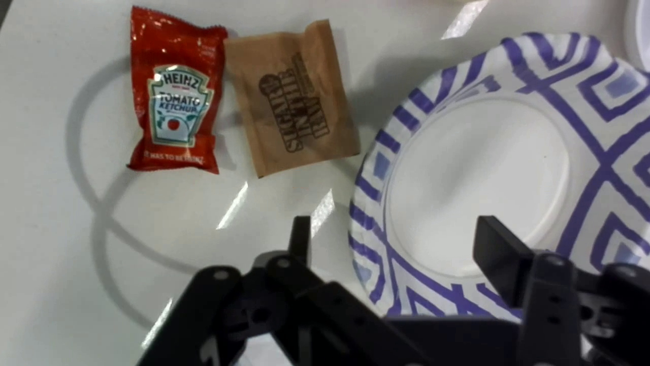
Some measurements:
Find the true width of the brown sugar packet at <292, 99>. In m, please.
About 0.05 m
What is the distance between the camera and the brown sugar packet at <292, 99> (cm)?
About 16 cm
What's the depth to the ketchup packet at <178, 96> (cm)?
About 16 cm
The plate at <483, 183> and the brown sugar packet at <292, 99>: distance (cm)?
About 11 cm
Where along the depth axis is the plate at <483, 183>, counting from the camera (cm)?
About 20 cm
